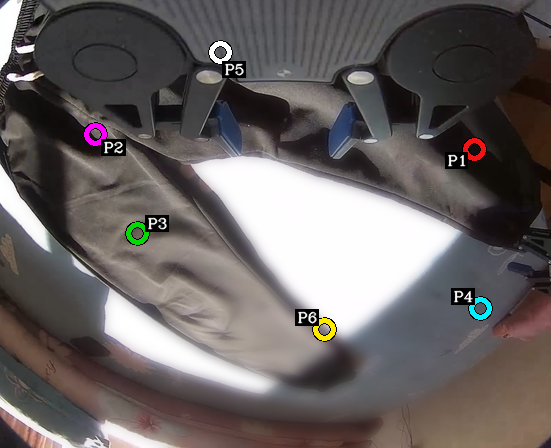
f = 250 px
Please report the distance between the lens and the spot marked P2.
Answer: 9.0 inches
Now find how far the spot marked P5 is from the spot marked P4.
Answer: 26.3 inches
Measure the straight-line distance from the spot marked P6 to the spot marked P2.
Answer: 17.5 inches
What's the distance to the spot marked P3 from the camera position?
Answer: 11.9 inches
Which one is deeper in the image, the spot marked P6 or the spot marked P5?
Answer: the spot marked P6
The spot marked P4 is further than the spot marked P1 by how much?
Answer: 7.1 inches
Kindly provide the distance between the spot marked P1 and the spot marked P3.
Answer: 17.8 inches
